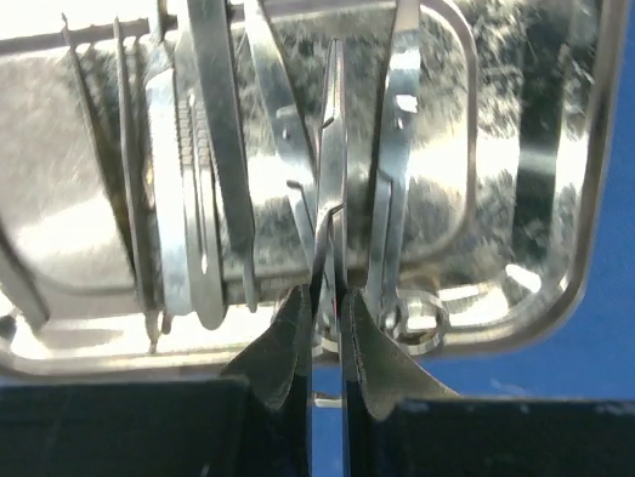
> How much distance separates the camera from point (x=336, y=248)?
15.5 centimetres
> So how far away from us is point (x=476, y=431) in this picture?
3.1 centimetres
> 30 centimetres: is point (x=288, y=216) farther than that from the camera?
No
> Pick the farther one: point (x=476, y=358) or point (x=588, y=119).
Point (x=476, y=358)
